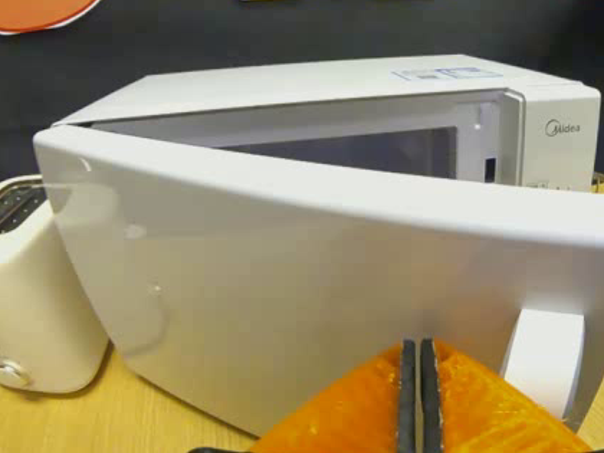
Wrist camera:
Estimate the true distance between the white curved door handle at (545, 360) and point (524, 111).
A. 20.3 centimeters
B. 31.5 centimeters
A
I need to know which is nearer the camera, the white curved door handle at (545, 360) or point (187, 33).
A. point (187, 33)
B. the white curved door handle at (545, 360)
B
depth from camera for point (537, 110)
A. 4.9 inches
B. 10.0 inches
B
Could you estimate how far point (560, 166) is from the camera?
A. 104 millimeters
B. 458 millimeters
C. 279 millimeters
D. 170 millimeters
C
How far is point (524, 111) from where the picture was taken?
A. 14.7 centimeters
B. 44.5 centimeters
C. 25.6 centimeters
C
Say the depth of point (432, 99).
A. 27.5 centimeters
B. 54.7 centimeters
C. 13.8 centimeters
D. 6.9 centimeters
A
